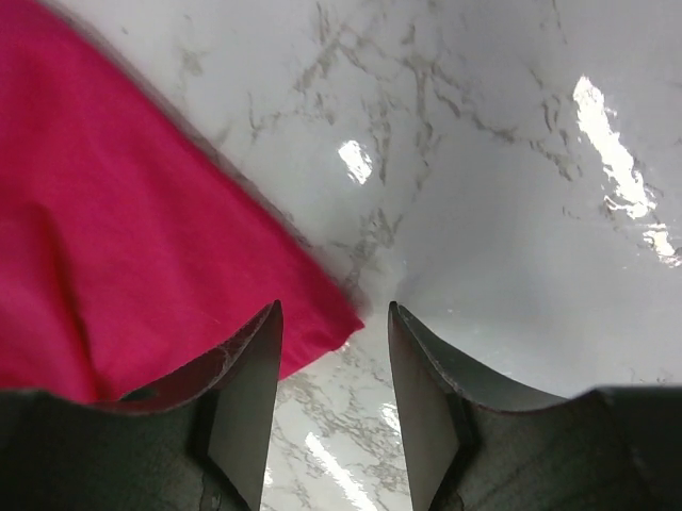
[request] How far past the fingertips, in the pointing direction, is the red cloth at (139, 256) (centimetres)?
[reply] 3.6 centimetres
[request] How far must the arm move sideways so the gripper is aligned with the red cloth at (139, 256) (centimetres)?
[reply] Left: 8.4 centimetres
